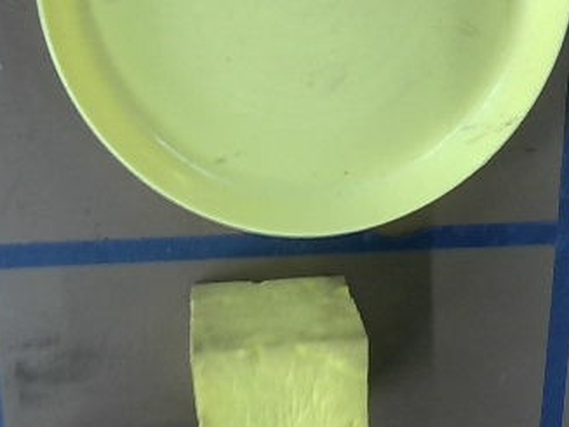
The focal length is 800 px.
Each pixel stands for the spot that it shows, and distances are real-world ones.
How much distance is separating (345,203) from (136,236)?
82 millimetres

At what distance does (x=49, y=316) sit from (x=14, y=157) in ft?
0.211

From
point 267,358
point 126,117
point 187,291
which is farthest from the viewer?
point 187,291

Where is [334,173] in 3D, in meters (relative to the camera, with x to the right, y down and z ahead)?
(0.019, -0.015, 0.306)

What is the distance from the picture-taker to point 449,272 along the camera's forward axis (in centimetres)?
32.7

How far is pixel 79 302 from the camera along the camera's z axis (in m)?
0.319

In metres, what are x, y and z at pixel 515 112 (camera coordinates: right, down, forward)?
(0.084, -0.037, 0.292)

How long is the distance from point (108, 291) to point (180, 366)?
4.3cm

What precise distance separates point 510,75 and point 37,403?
8.93 inches

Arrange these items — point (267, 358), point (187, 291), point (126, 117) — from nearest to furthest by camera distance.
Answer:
point (267, 358) < point (126, 117) < point (187, 291)

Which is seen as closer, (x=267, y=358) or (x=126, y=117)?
(x=267, y=358)

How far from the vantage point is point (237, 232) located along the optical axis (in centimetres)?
31.6

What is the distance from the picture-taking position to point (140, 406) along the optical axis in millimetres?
333

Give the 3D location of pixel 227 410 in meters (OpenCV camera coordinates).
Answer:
(-0.019, 0.066, 0.270)

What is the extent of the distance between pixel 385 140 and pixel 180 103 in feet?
0.256

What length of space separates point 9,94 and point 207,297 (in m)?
0.104

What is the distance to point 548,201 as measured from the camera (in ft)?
1.054

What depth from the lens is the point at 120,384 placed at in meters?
0.329

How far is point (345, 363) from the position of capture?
26.8cm

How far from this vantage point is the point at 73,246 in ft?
1.025

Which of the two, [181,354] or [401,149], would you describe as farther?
[181,354]

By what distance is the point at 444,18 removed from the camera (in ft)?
0.972
